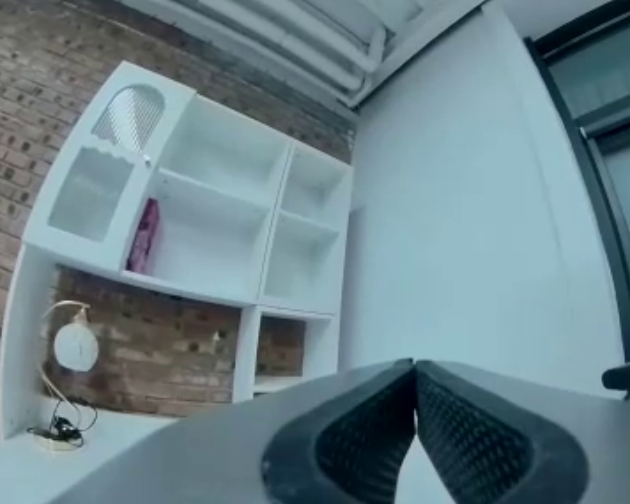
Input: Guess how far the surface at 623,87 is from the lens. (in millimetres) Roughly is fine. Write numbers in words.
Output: Five hundred ten millimetres
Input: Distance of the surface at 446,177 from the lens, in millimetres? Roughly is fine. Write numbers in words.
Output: Eight hundred ninety-three millimetres
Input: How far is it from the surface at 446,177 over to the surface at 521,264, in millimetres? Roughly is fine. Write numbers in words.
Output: Four hundred sixty-three millimetres
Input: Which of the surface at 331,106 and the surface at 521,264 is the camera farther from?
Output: The surface at 331,106
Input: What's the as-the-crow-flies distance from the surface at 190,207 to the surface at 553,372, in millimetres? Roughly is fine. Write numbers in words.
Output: One thousand two hundred eighty-two millimetres
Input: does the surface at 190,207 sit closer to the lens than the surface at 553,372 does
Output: No
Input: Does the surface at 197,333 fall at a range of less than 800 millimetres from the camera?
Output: No
